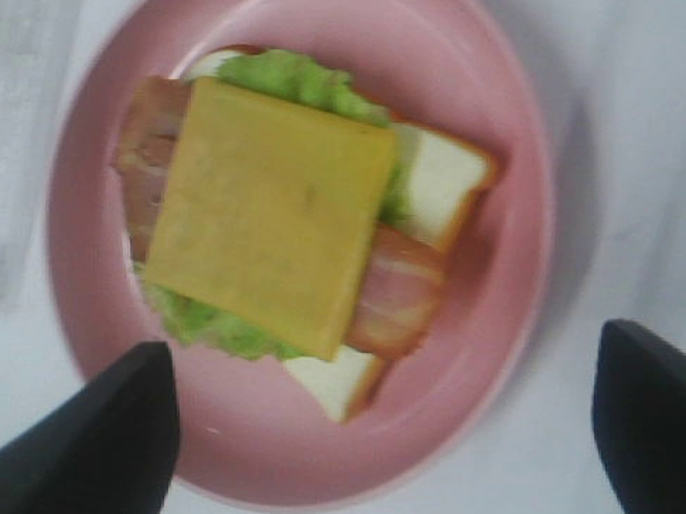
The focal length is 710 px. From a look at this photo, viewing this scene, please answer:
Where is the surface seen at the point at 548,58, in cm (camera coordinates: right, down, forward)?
(7.2, -7.0, 24.1)

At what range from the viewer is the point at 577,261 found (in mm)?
244

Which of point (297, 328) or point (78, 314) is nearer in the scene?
point (297, 328)

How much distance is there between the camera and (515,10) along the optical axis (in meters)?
0.244

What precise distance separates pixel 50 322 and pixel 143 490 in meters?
0.254

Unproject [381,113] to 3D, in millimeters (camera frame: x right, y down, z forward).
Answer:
(13, -48, 235)

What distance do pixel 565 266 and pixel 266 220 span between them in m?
0.105

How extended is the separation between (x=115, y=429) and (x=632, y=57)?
20.4 centimetres

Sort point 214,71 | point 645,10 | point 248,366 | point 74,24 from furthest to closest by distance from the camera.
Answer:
point 74,24 > point 248,366 > point 214,71 > point 645,10

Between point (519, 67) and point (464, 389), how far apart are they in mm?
109

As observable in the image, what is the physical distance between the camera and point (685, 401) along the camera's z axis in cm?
9.1

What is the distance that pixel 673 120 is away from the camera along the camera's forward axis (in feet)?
0.746

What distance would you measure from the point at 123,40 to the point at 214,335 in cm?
12.1

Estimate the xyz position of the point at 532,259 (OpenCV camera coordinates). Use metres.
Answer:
(0.060, 0.001, 0.223)

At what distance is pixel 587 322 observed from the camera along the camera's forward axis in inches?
9.63

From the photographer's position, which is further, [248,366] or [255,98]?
[248,366]

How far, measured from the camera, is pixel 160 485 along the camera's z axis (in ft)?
0.382

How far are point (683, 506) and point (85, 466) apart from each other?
0.246ft

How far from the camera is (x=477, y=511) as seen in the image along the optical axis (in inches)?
10.47

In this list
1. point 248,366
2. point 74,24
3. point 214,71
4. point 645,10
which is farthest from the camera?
point 74,24

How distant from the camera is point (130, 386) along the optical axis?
0.339 ft

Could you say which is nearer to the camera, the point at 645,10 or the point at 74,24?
the point at 645,10

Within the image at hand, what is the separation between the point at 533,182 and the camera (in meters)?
0.226
